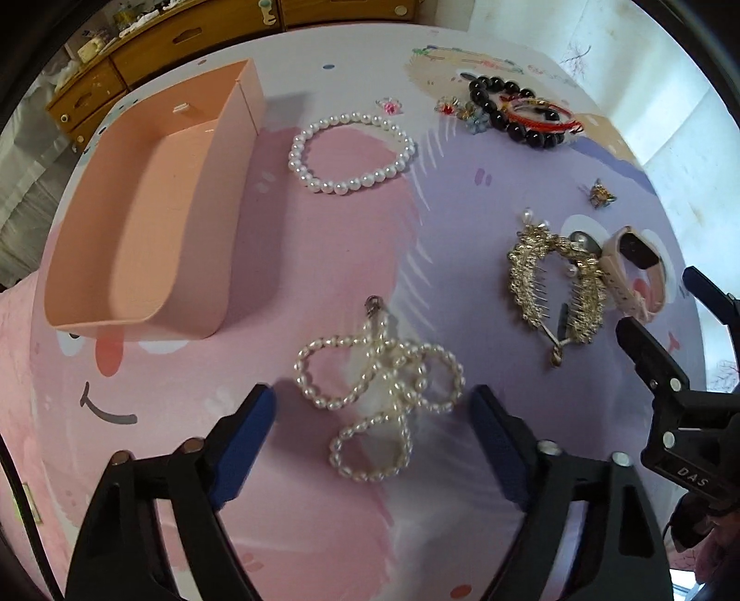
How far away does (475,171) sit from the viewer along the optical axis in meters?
0.150

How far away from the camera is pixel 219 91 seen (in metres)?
0.135

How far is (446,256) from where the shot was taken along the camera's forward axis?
135 millimetres

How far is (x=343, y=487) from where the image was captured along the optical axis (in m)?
0.110

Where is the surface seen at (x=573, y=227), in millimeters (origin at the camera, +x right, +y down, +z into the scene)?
(133, -56, 143)

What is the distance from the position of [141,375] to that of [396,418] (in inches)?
5.47

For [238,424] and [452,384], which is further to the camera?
[452,384]

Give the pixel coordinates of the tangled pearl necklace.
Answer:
(398, 359)

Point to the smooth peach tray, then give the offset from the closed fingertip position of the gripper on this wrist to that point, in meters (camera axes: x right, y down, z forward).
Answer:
(139,208), offset (-0.161, -0.109, 0.011)

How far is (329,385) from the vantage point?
0.121 meters

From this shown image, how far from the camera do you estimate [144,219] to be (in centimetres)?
13.9

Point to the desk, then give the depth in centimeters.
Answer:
[278,532], 10.3 centimeters

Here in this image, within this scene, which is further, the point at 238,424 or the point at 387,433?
the point at 387,433

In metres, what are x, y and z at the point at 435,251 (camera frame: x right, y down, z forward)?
(0.033, -0.031, 0.136)

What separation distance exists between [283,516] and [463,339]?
0.397 ft

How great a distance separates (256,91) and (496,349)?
21.7 cm

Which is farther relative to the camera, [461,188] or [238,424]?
[461,188]

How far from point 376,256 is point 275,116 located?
13.7 centimetres

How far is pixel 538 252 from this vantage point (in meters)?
0.134

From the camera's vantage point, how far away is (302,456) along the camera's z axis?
11.3 centimetres
